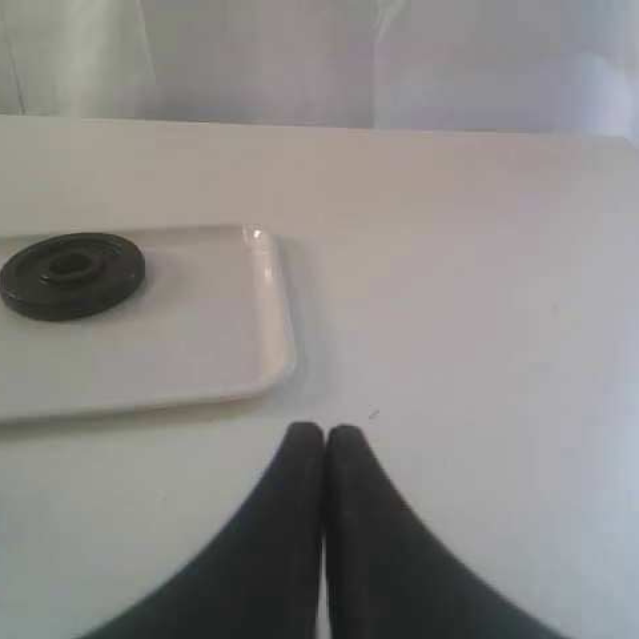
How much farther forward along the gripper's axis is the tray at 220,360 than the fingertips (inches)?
10 inches
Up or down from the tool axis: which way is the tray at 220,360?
down
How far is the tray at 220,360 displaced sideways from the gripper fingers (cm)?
left by 6 centimetres
